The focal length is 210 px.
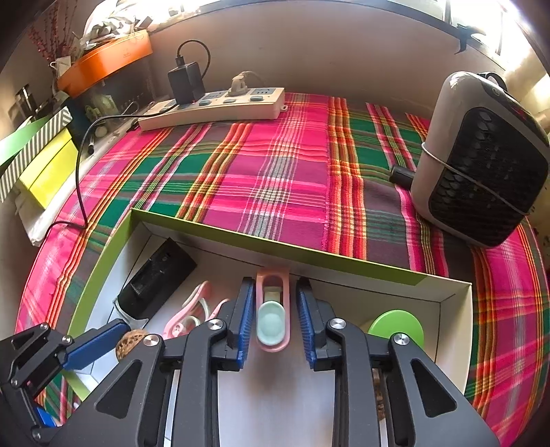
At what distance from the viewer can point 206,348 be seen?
0.214 feet

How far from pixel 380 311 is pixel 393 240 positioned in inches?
2.31

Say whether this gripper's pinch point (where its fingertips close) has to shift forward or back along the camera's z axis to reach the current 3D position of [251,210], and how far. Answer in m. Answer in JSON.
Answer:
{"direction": "forward", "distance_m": 0.039}

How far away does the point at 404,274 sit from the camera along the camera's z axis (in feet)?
0.315

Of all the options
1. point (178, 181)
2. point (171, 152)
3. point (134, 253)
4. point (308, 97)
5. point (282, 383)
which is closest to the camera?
point (282, 383)

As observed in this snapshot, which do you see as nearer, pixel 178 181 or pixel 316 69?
pixel 178 181

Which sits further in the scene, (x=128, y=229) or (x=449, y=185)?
(x=128, y=229)

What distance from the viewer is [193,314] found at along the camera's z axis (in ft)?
0.363

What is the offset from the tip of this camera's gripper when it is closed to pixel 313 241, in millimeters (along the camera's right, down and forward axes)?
(27, -28, 19)

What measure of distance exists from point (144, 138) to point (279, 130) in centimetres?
22.8

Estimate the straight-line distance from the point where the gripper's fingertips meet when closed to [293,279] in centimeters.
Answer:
1.3

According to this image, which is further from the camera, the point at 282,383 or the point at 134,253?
the point at 134,253

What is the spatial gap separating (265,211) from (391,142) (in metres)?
0.192

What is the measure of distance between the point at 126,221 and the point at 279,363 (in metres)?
0.144

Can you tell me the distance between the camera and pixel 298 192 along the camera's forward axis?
6.99 inches

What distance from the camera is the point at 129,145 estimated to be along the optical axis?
0.908ft

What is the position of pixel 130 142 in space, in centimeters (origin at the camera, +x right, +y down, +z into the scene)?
(-25.1, -15.5, 28.6)

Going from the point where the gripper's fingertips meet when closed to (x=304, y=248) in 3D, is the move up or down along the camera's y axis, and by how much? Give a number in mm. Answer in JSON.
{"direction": "up", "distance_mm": 27}

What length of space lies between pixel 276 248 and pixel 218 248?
4.3cm

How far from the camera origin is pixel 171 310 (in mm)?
125

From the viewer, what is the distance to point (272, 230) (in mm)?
156

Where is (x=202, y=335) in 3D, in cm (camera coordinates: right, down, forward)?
(-2.7, 4.1, 7.1)

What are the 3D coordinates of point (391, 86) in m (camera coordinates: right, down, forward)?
(0.223, -0.274, 0.285)

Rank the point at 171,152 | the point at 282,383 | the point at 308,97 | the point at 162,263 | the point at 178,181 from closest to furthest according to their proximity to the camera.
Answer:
the point at 282,383, the point at 162,263, the point at 178,181, the point at 171,152, the point at 308,97

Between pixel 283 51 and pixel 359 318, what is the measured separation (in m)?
0.443

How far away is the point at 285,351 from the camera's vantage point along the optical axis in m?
0.108

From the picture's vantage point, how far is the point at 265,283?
0.375ft
